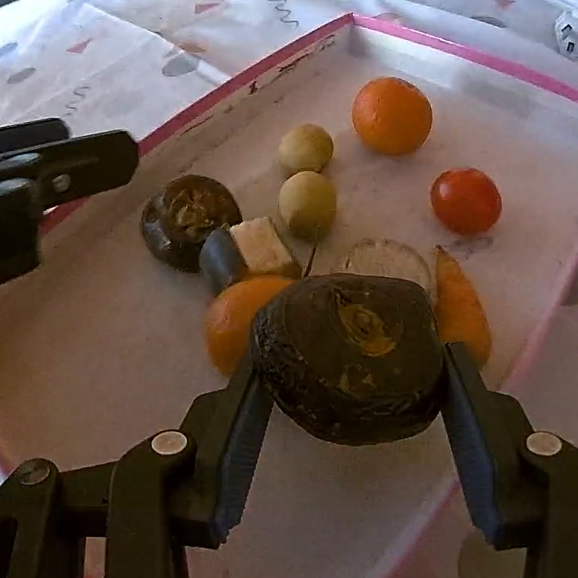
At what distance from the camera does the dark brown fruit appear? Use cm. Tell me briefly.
Estimated at 17.9 cm.
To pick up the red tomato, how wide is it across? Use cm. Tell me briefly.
I'd estimate 3.1 cm.
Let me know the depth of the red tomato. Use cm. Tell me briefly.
It's 18.9 cm away.
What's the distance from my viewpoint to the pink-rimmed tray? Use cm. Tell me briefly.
Close to 25.8 cm.
